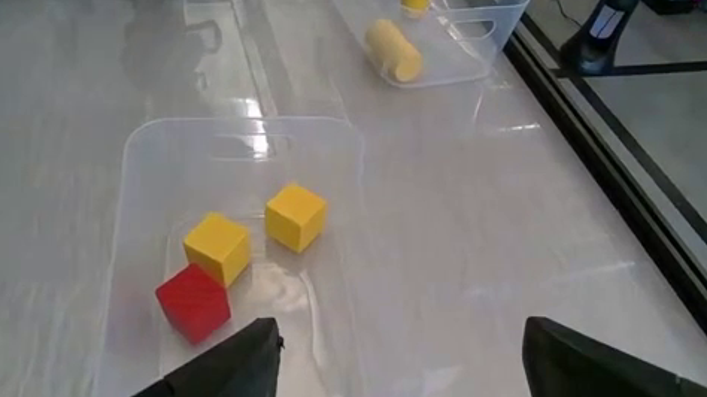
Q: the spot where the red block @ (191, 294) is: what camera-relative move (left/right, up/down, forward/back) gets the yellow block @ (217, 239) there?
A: left: 0.3 inches, down: 1.3 inches and back: 1.0 inches
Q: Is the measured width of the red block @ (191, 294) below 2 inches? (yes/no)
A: yes
